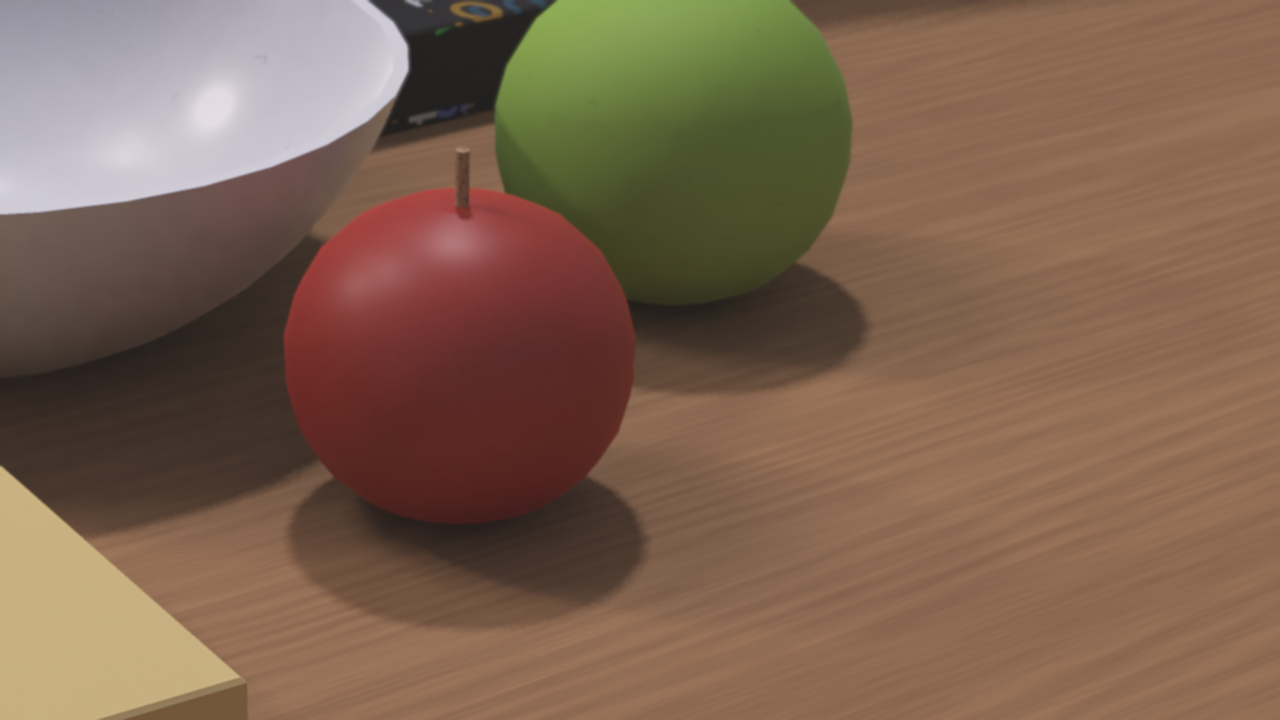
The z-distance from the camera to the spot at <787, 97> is 0.625 meters.
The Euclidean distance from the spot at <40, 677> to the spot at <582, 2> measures 0.230 meters.
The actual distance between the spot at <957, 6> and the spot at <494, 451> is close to 0.355 meters.
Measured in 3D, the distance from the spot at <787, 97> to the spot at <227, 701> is 0.217 meters.
